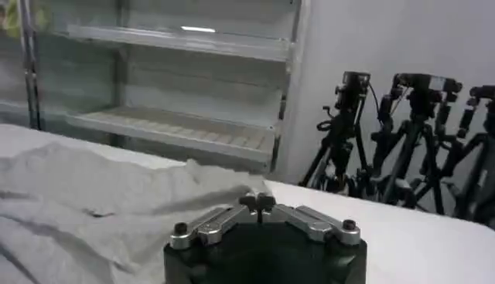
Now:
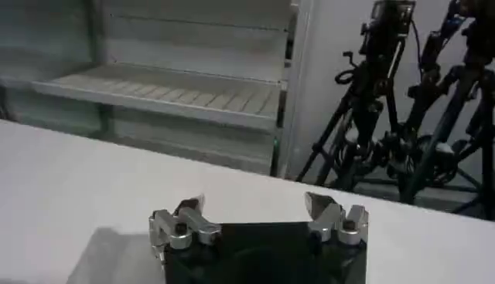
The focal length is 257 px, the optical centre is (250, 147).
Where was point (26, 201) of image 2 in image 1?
[113, 183]
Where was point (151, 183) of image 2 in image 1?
[192, 179]
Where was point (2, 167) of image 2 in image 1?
[87, 164]
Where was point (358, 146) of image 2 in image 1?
[335, 177]
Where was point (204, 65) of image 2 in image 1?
[209, 111]
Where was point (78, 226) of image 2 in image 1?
[153, 197]
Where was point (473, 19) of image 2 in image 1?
[412, 89]
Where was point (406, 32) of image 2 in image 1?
[364, 94]
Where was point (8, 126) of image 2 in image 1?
[76, 141]
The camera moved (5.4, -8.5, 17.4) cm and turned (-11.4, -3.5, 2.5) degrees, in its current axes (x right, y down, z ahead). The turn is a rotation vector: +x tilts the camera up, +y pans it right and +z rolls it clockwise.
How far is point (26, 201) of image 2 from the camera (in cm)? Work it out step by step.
In image 1: (113, 183)
Lens distortion: small
With the camera's turn undone = (113, 183) rotated by (11.4, 3.5, -2.5) degrees = (134, 137)
Parallax in x = 134 − 26 = 108 px
Pixels from centre = 134 − 250 = -116 px
Depth = (focal length × move right − pixels from centre × move ahead) / parallax = (257 × 5.4 − (-116) × 17.4) / 108 = (1387.8 − (-2018.4)) / 108 = 3406.2 / 108 = 31.5 cm
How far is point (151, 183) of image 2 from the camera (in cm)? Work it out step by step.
In image 1: (192, 179)
Lens distortion: small
With the camera's turn undone = (192, 179) rotated by (11.4, 3.5, -2.5) degrees = (209, 130)
Parallax in x = 209 − 151 = 58 px
Pixels from centre = 209 − 250 = -41 px
Depth = (focal length × move right − pixels from centre × move ahead) / parallax = (257 × 5.4 − (-41) × 17.4) / 58 = (1387.8 − (-713.4)) / 58 = 2101.2 / 58 = 36.2 cm
